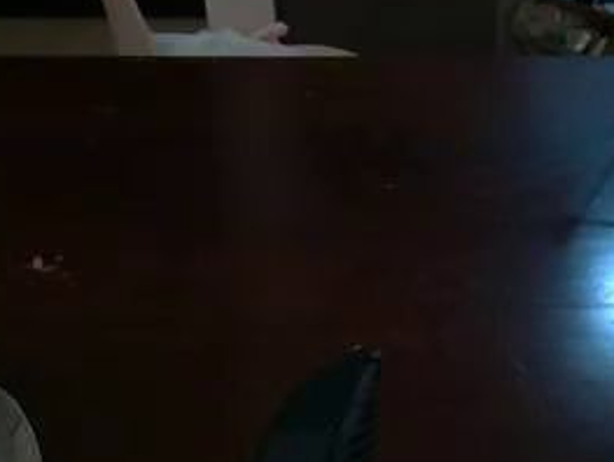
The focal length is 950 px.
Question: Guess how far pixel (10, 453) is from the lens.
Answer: 31.0cm

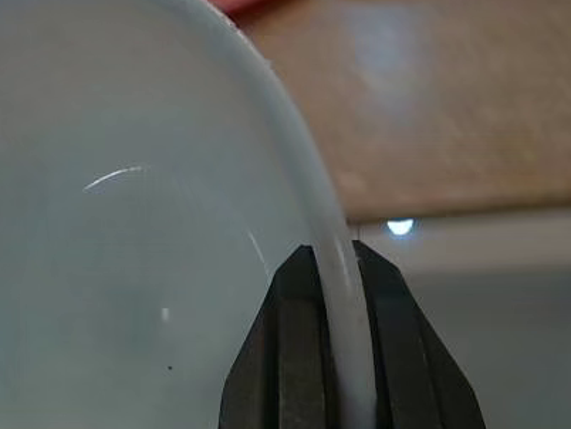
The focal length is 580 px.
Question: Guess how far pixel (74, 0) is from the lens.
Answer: 10.7cm

